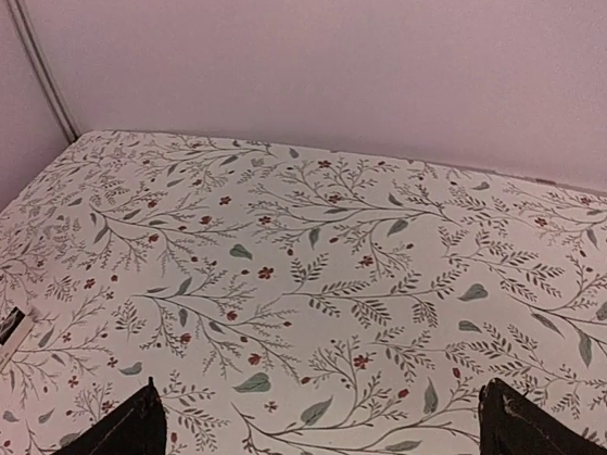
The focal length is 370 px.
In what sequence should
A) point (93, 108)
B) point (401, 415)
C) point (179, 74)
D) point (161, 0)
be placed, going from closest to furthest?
point (401, 415) < point (161, 0) < point (179, 74) < point (93, 108)

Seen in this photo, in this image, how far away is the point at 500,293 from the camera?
12.95 inches

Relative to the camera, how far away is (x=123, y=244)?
1.506ft

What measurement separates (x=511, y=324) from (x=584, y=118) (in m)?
0.285

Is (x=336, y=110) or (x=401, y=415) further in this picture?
(x=336, y=110)

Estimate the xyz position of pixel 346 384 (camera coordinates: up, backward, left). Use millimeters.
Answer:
(-134, -296, -36)

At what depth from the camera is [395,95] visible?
453mm

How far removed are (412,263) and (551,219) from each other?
0.633 feet

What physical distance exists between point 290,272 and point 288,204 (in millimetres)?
107

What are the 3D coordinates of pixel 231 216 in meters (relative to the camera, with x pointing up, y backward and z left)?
(0.014, -0.464, 0.091)

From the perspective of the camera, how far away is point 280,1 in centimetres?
41.4

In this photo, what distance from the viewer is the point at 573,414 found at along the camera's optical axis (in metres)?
0.230

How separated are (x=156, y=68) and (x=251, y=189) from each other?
0.955 feet

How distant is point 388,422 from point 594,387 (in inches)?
7.64

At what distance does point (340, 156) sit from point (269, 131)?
5.14 inches

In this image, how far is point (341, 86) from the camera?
474mm

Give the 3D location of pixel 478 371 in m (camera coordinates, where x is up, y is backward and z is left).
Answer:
(-0.126, -0.280, -0.150)

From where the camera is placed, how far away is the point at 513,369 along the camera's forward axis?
274 millimetres

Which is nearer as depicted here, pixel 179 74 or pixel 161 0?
pixel 161 0

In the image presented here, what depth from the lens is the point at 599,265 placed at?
323 mm

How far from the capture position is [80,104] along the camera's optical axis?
699mm

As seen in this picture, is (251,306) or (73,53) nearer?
(251,306)

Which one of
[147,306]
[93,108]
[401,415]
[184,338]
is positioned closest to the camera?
[401,415]
